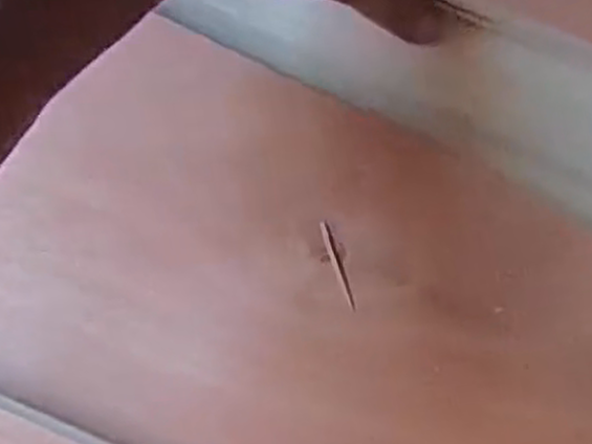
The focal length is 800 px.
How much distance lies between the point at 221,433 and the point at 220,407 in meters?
0.012

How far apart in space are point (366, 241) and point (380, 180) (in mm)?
30

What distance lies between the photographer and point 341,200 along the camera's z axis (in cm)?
39.0

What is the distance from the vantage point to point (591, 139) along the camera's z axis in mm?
394

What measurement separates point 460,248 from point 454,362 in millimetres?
56

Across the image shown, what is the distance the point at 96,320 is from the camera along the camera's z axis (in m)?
0.402

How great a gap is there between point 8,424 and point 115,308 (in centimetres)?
7.4

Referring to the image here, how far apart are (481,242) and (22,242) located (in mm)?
226

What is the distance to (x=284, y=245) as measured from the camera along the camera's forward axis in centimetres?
39.2

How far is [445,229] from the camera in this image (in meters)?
0.387

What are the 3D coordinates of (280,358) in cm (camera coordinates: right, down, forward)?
(-0.7, 6.7, 39.0)

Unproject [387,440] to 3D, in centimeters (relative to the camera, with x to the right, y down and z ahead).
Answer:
(4.5, 10.7, 38.4)

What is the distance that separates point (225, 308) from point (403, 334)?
88 mm

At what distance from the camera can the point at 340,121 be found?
38.8 centimetres

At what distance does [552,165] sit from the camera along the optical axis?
0.390 metres

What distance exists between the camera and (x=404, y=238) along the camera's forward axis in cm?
38.8

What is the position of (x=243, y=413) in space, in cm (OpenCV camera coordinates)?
(-2.5, 9.4, 38.9)

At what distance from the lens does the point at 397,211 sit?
0.389 meters
